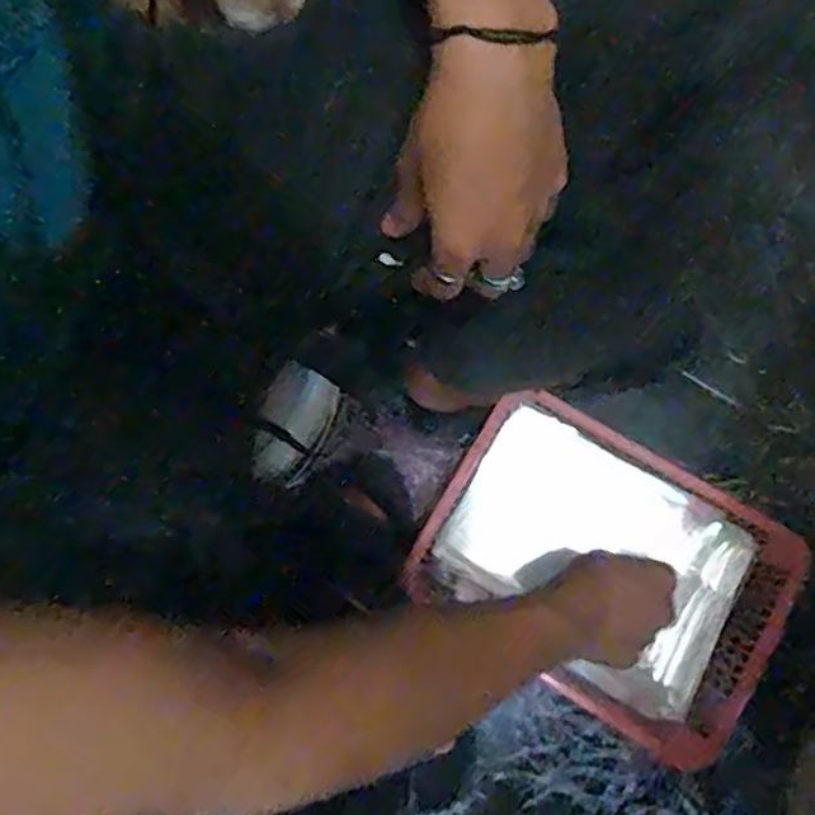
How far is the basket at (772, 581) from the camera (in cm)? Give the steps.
Opposite edges: (447, 482), (765, 670)
Actual size: about 30.8 cm
Size in pixels = sqrt((765 - 447)^2 + (670 - 482)^2) = 369 px
Focal length: about 750 px
Depth = focal length * actual size / size in pixels = 750 * 30.8 / 369 = 62.6 cm
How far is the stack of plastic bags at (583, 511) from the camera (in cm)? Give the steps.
Opposite edges: (463, 488), (720, 635)
Actual size: about 24.4 cm
Size in pixels = sqrt((720 - 463)^2 + (635 - 488)^2) = 296 px
Depth = focal length * actual size / size in pixels = 750 * 24.4 / 296 = 61.8 cm
